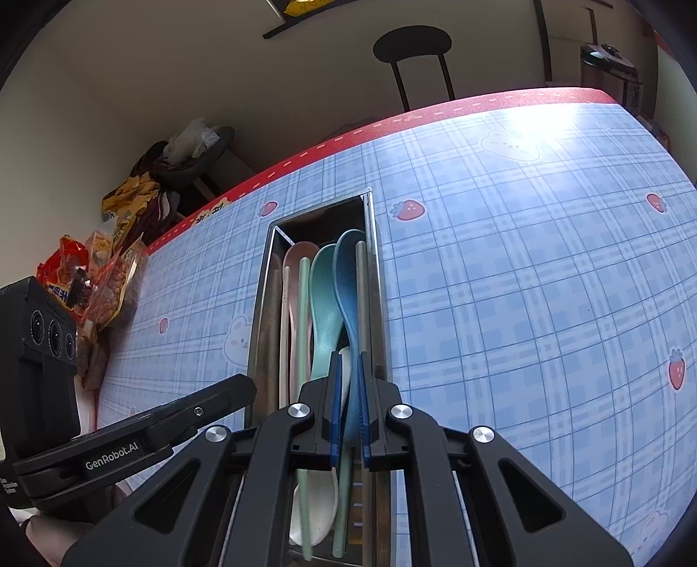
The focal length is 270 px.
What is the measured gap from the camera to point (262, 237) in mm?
296

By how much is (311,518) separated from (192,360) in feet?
0.699

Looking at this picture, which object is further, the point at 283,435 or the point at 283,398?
the point at 283,398

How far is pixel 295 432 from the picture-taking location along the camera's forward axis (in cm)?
7.0

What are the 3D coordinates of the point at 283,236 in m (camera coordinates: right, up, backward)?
(-0.056, 0.047, -0.229)

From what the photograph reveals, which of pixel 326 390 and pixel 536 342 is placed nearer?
pixel 326 390

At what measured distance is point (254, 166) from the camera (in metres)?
1.083

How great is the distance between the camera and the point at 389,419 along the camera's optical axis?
7.5 centimetres

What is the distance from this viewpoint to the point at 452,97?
64.3 cm

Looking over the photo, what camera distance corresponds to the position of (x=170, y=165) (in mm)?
753

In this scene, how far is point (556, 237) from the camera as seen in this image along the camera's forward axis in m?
0.155

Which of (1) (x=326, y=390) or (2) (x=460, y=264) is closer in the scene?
(1) (x=326, y=390)

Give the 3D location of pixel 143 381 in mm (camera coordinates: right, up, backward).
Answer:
(-301, -136, -294)

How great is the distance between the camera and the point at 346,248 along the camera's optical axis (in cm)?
18.9

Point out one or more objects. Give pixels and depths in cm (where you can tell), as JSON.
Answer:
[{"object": "green chopstick", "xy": [303, 305], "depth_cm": 19.6}, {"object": "beige chopstick", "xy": [361, 296], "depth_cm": 16.0}, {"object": "black chair", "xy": [411, 44]}, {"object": "metal tray", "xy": [261, 305], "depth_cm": 19.2}]

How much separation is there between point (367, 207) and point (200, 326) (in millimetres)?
231

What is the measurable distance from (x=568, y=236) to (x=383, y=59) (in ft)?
2.706

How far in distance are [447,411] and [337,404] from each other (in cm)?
9.5
